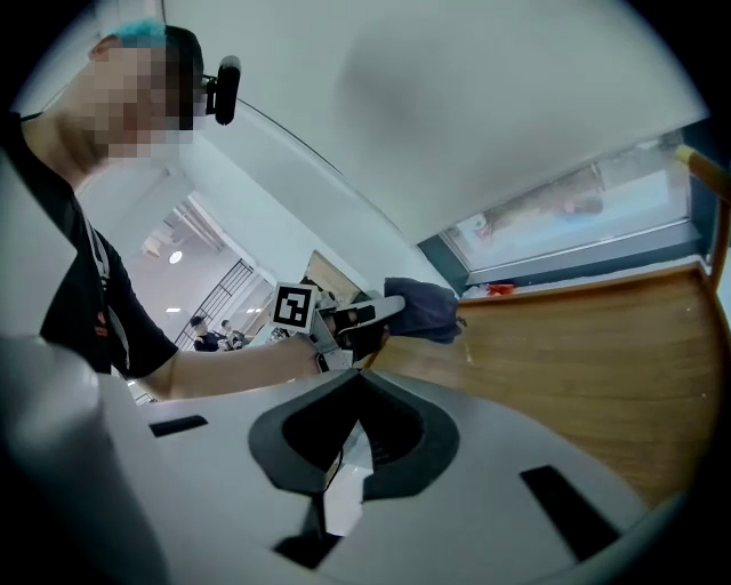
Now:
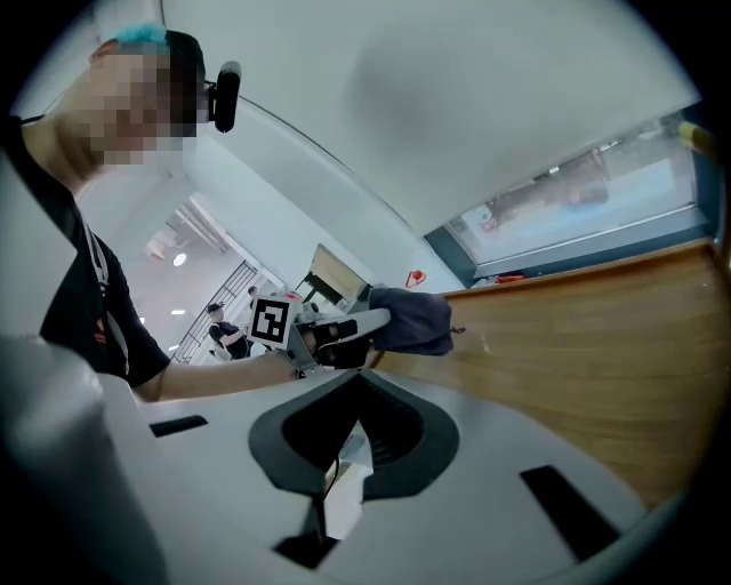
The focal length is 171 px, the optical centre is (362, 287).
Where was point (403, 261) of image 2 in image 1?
[396, 267]
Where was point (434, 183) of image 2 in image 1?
[427, 192]
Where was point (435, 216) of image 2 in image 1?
[428, 224]
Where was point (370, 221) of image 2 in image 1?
[364, 227]
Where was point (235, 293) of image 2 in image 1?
[231, 291]
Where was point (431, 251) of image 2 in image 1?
[423, 259]
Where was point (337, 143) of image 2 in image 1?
[332, 149]
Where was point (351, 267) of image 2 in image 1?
[345, 274]
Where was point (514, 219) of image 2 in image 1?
[509, 226]
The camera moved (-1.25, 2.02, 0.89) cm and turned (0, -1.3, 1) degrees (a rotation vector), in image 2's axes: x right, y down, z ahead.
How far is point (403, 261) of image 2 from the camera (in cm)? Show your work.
Same point in image 1: (396, 267)
Lens distortion: small
Corrected for the turn = (396, 267) rotated by (0, 1.3, -1) degrees = (400, 266)
Shift in y = 266 - 261 = 5 px, too small to triangulate
Depth by eye: about 57.9 cm
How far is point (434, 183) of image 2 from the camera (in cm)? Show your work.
Same point in image 1: (427, 192)
Lens distortion: too large to triangulate
Depth by eye: about 38.9 cm
